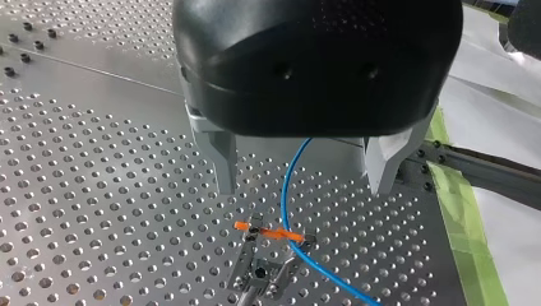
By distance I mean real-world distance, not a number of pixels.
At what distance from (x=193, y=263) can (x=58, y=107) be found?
22.9 cm

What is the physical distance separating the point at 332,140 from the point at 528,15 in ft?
2.40

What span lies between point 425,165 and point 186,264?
13.11 inches

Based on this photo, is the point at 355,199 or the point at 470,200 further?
the point at 470,200

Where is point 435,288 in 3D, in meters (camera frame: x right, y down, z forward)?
(0.157, 0.121, 0.381)

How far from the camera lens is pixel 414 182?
48.0 centimetres

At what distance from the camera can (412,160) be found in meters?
0.51

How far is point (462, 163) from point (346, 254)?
275 millimetres

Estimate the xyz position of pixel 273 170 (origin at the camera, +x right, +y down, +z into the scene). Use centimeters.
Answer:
(-0.1, 0.6, 43.2)

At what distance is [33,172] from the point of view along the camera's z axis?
352 millimetres

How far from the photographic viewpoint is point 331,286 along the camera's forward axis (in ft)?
1.16

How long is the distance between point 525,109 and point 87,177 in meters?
0.74

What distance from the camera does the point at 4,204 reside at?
1.062 feet

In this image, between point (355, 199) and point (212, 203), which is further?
point (355, 199)

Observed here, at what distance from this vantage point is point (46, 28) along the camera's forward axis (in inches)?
19.45

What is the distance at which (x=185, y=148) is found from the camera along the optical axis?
419 millimetres

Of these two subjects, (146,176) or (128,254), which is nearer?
(128,254)

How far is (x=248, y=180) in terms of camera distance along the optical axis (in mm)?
413

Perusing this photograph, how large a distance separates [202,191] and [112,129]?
0.12 metres

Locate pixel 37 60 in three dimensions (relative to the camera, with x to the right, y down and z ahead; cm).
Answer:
(-27.5, -12.1, 45.1)

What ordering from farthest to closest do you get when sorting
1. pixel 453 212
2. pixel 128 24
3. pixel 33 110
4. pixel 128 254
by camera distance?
pixel 128 24 → pixel 453 212 → pixel 33 110 → pixel 128 254

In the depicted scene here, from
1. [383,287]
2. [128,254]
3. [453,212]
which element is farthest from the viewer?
[453,212]

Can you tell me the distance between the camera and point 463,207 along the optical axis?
18.48 inches
